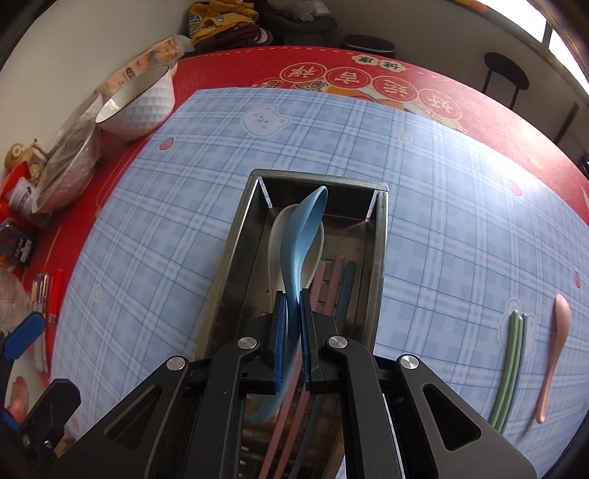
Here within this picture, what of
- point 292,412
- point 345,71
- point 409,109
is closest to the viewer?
point 292,412

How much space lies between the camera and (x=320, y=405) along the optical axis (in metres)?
0.125

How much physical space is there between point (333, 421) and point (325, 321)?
91 mm

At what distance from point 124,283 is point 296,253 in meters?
0.184

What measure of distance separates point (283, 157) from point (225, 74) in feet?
0.908

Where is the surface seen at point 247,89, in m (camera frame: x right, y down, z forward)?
(-0.065, -0.232, 0.279)

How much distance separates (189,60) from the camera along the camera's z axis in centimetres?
40.2

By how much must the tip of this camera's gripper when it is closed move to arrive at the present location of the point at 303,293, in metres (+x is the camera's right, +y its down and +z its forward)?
(0.006, -0.012, -0.016)

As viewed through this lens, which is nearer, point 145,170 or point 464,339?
point 464,339

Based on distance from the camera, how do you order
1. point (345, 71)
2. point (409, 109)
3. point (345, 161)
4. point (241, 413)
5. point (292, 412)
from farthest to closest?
point (345, 71) > point (409, 109) > point (345, 161) > point (292, 412) > point (241, 413)

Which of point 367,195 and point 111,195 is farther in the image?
point 111,195

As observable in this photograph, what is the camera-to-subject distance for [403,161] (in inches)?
7.64

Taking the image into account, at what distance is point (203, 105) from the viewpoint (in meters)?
0.279

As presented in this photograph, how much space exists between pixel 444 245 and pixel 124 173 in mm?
390

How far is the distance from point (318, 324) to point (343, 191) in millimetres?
92

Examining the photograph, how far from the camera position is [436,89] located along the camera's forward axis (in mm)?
247

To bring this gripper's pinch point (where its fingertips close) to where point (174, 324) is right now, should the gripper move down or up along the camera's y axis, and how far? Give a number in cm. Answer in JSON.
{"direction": "down", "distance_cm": 2.9}

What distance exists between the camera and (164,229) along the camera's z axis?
0.650ft

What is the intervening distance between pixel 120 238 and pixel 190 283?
0.120 m

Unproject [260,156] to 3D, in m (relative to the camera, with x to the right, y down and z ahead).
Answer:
(-0.031, -0.088, 0.216)

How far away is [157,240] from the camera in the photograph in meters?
0.195

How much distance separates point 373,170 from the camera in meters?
0.194

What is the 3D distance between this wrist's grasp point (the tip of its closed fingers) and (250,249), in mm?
54

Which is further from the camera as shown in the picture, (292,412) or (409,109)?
(409,109)

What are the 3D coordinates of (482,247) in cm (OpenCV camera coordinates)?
(17.3, 0.3, 15.1)

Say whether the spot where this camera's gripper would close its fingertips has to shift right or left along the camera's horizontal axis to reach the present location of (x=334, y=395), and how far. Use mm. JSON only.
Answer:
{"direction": "right", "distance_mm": 28}

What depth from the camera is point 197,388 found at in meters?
0.061
